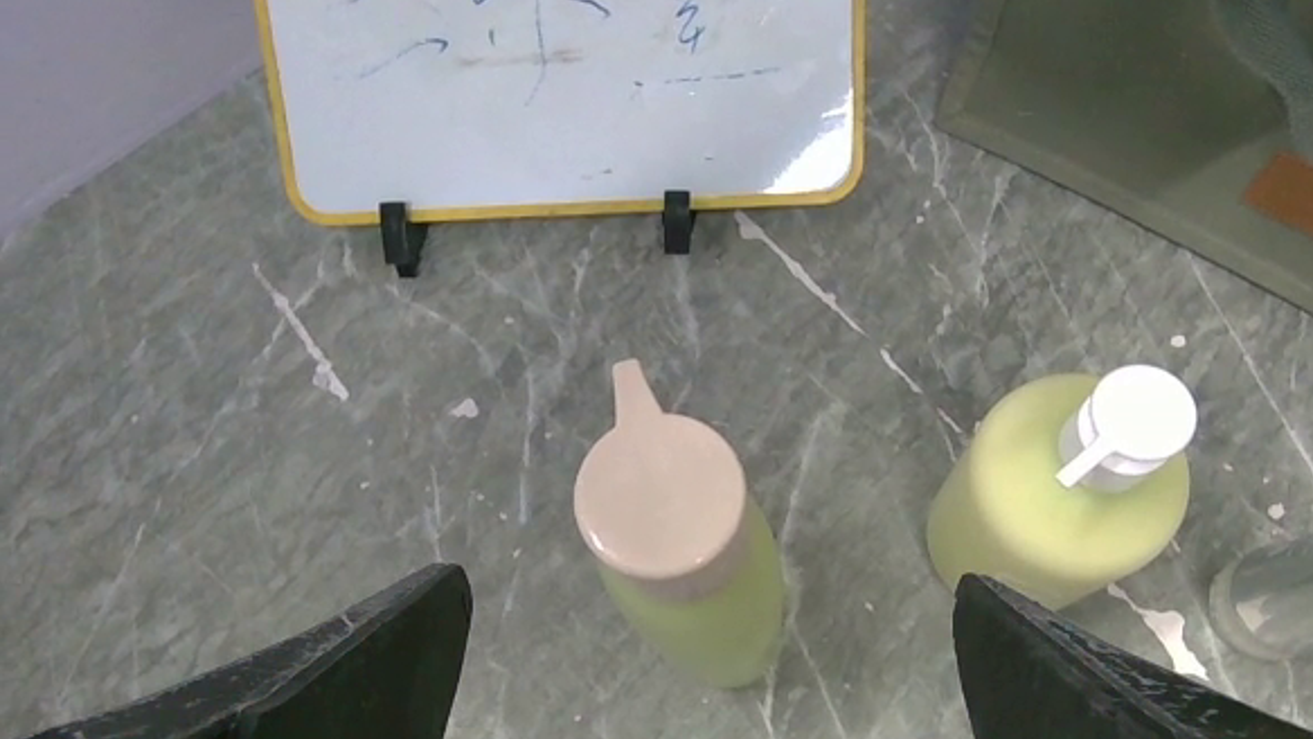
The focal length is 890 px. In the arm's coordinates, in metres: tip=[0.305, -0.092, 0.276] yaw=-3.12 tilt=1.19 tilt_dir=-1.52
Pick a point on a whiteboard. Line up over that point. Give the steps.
Whiteboard: pixel (460, 75)
Going straight down, the gripper lands at: (764, 707)
Offset right in the image ≈ -0.149 m
Offset up in the image ≈ 0.301 m
Image right, in the arm's axes = (cos(yaw), sin(yaw)) = (cos(-3.12), sin(-3.12)) = (-1.000, -0.022)
Image up, in the arm's axes = (-sin(yaw), cos(yaw)) = (0.022, -1.000)
Move = offset right * image right + offset up * image up = -0.149 * (-1.000, -0.022) + 0.301 * (0.022, -1.000) = (0.156, -0.298) m
Target = tip + move = (0.305, -0.092) + (0.156, -0.298) = (0.461, -0.390) m
Length of the move = sqrt(0.156^2 + (-0.298)^2) = 0.336 m
Already lined up (within 0.02 m)? 0.336 >= 0.02, so no
